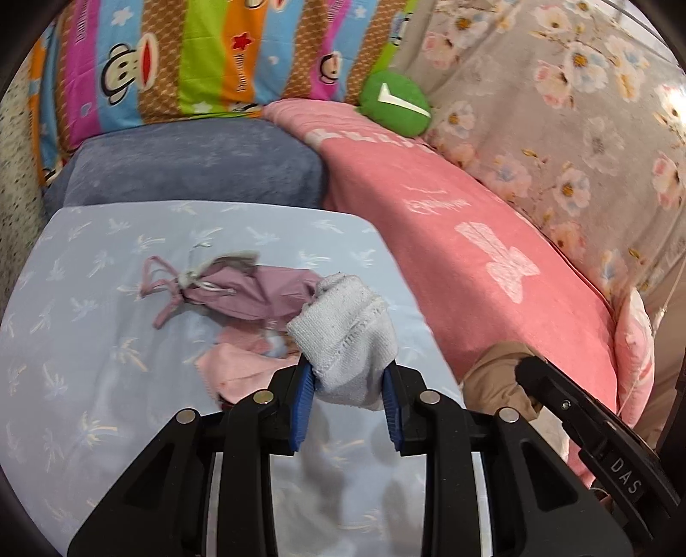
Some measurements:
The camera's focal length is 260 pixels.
Depth-wise, which is further back, the point at x=288, y=100 or the point at x=250, y=369?

The point at x=288, y=100.

Is the point at x=536, y=312 farther from the camera than the point at x=529, y=182, or is it the other way around?

The point at x=529, y=182.

closest to cam between the point at x=476, y=310 and the point at x=186, y=447?

The point at x=186, y=447.

How far away from the viewer does the point at x=403, y=202 sit, in centimeters?

54.9 cm.

